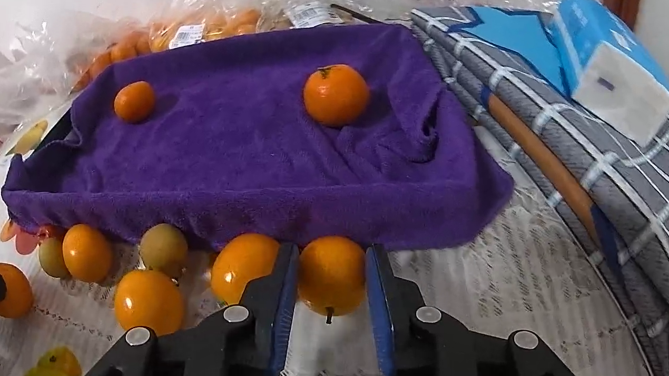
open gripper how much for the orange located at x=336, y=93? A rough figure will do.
About 4cm across.
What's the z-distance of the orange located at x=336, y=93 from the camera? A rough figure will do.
It's 20cm away.
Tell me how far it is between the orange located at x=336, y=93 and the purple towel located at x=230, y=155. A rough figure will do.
Around 8cm.
